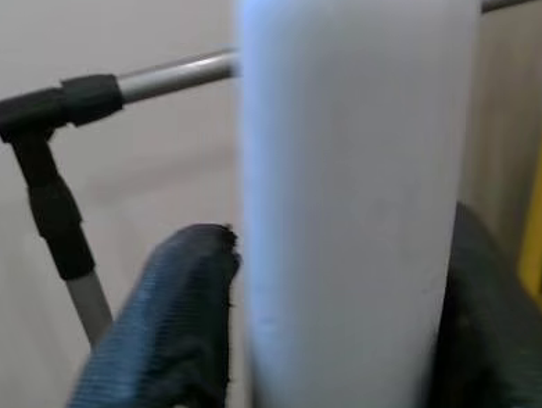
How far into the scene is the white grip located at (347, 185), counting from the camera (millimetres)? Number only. 60
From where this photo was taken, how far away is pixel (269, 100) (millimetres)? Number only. 60
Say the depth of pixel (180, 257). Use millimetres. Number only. 75
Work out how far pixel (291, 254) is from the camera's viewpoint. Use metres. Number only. 0.064
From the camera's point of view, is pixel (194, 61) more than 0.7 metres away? no
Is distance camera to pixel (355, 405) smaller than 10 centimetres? yes
